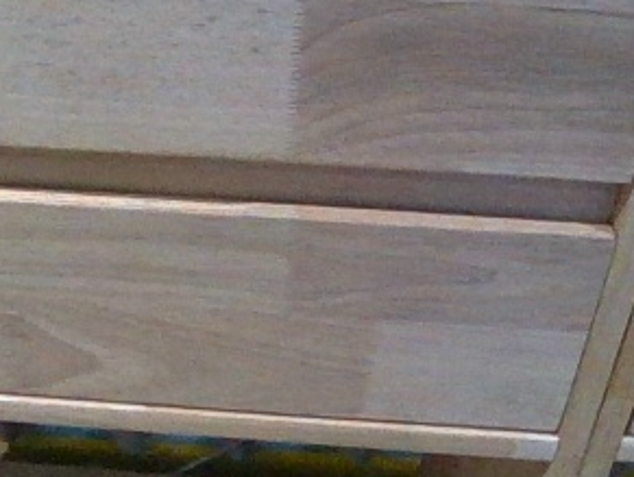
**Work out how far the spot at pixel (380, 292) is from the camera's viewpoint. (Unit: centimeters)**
Approximately 45.8 centimeters.

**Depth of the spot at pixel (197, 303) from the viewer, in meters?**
That's 0.460 meters.

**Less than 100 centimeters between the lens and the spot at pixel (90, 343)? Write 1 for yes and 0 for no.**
1

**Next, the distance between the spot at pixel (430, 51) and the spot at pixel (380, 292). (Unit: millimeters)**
Around 129 millimeters.

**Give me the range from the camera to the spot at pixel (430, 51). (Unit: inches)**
That's 15.5 inches.

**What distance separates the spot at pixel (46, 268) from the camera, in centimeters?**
44.8 centimeters or so.

